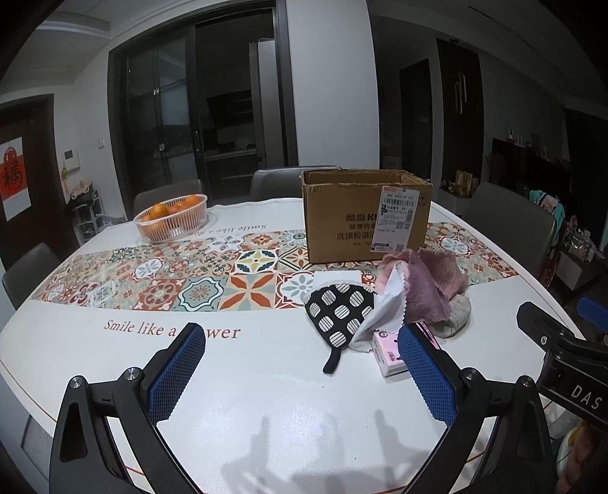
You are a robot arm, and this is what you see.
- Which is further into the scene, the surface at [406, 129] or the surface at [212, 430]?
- The surface at [406, 129]
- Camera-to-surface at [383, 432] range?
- 16.9 centimetres
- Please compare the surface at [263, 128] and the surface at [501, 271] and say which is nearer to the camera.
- The surface at [501, 271]
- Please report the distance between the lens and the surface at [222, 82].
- 271.9 centimetres
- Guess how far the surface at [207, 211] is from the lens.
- 80.0 centimetres
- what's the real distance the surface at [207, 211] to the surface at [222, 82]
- 331.7 centimetres
